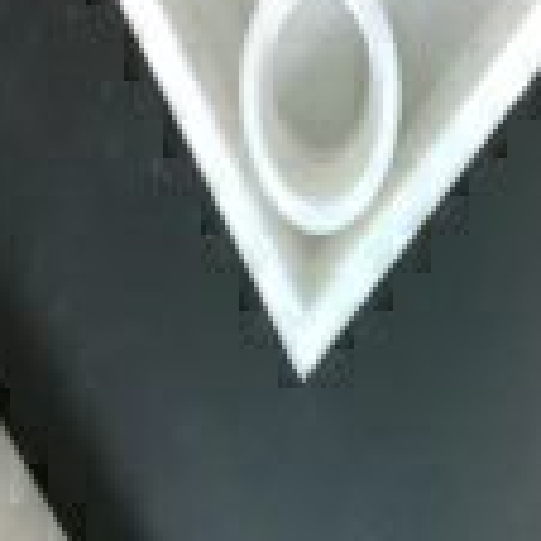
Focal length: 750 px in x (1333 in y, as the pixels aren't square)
the surface at (323,98) depth ... 18.0 cm
farther from viewpoint the surface at (327,409) vs the surface at (313,222) ... the surface at (327,409)
the surface at (35,174) camera range ... 19.3 cm
the surface at (323,98) → the surface at (275,117) length ... 1.5 cm
d(the surface at (327,409), the surface at (313,222)) ... 4.6 cm
the surface at (385,380) ↔ the surface at (193,232) distance ... 5.3 cm
